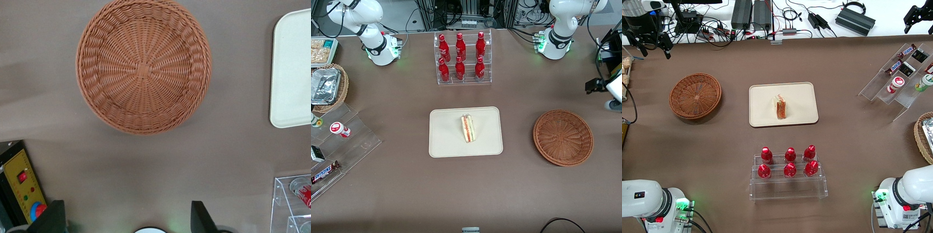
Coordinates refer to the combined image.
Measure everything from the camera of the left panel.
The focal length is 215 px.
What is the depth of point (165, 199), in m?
0.663
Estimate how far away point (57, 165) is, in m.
0.626
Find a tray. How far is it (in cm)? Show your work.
Position in the image: (298, 72)
Opposite edges: (294, 12), (294, 126)
Size in the image = 126 − 12 = 114 px
True size ≈ 26.6 cm
Distance = focal length × true size / size in the image = 215 × 26.6 / 114 = 50.2 cm
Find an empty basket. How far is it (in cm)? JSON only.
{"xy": [143, 66], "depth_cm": 49.5}
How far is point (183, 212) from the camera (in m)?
0.680
